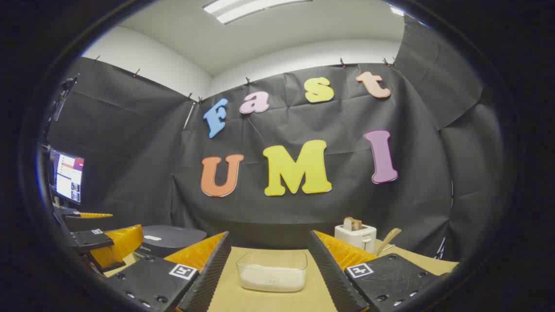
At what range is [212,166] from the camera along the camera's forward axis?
2.589 feet

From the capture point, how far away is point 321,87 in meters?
0.73

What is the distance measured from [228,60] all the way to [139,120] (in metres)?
1.10

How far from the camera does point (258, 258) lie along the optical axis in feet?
1.67

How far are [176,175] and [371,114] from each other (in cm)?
109.1

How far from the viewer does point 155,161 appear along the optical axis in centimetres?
70.0

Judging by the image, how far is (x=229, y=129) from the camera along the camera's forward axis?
0.83 metres

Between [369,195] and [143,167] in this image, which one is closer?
[369,195]

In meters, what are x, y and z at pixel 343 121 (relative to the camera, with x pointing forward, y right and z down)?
(0.657, 0.293, -0.180)

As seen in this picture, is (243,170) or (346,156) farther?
(243,170)

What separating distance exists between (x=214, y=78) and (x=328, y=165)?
138.6 cm

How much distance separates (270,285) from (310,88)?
910 millimetres

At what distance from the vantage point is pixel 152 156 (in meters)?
0.68

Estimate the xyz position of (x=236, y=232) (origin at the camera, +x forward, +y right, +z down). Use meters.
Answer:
(0.659, -0.194, 0.409)

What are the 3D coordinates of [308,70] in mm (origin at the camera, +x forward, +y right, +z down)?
(772, 179, -549)

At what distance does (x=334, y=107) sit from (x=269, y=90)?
0.37 m

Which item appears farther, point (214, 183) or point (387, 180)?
point (214, 183)

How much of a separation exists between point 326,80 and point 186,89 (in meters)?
1.11

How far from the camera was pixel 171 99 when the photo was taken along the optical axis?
0.70 m

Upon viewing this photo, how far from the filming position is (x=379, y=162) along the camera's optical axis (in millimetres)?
564

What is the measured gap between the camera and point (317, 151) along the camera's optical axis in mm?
662
